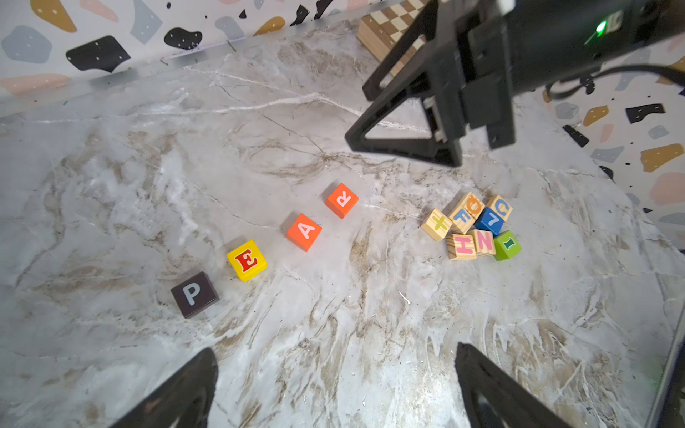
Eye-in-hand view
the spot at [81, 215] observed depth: 23.4 cm
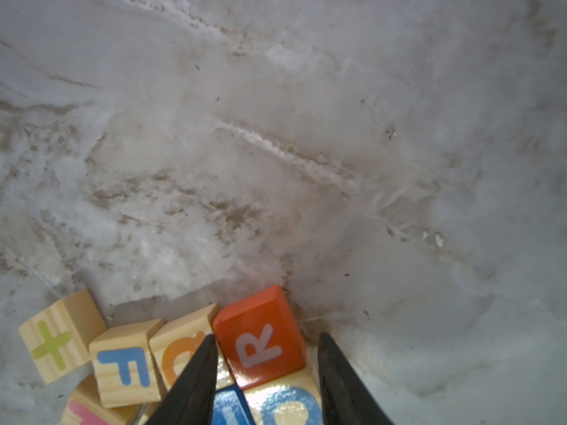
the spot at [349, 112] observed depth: 10.3 cm
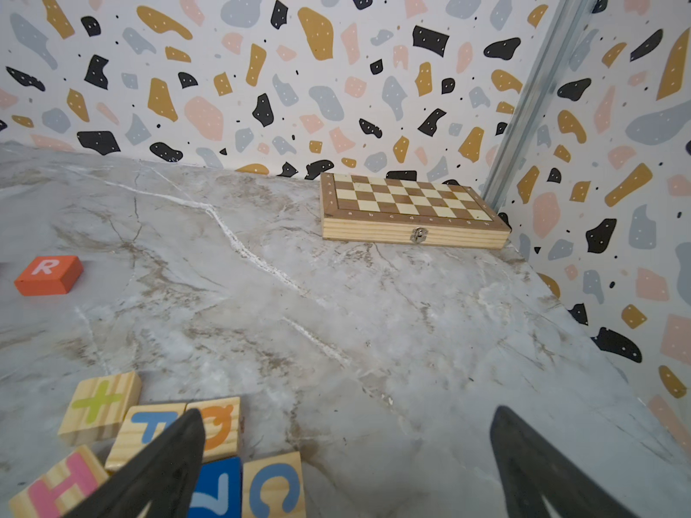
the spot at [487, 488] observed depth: 17.2 cm
